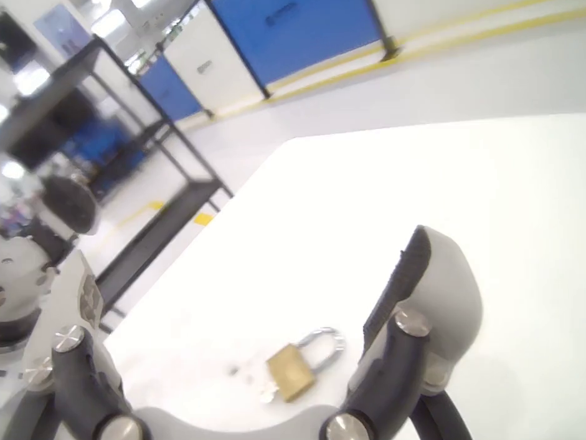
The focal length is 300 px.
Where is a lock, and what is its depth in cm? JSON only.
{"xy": [293, 375], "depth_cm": 27.6}
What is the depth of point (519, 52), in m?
1.290
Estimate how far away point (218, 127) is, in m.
3.393
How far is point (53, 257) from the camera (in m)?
0.267
